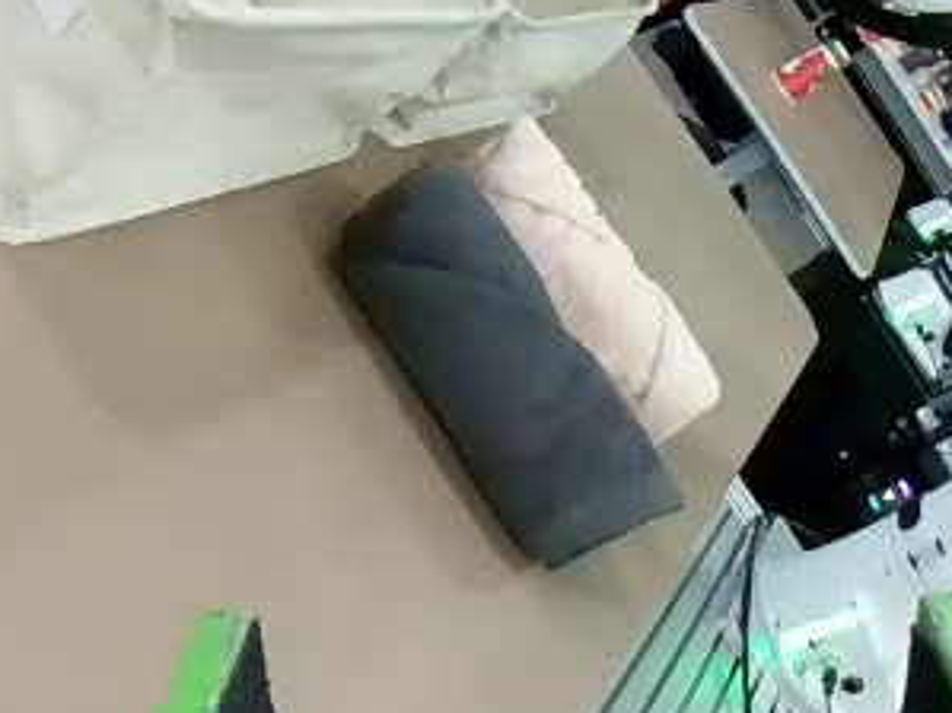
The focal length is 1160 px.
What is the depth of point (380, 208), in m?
0.57
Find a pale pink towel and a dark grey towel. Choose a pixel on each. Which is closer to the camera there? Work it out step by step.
Pale pink towel: at (616, 310), depth ≈ 69.2 cm
Dark grey towel: at (530, 409), depth ≈ 55.3 cm
Compare the depths: 55.3 < 69.2
Closer: dark grey towel
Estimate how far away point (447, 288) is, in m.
0.55
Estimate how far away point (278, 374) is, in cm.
51.3
